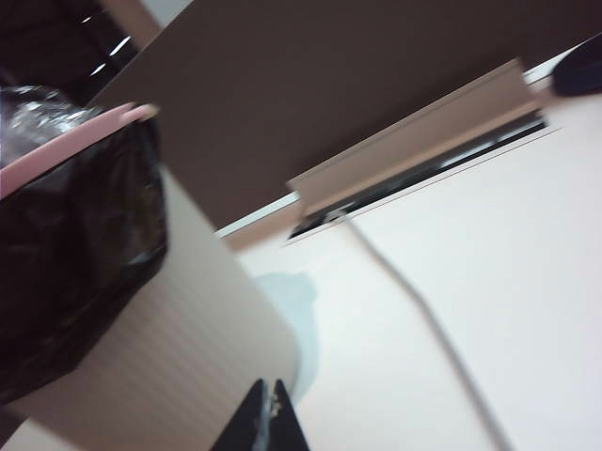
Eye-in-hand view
| point (47, 313) distance from viewpoint | 24.6 centimetres |
| distance from camera to point (358, 49) | 59.0 centimetres |
| point (151, 361) z-depth | 28.9 centimetres |
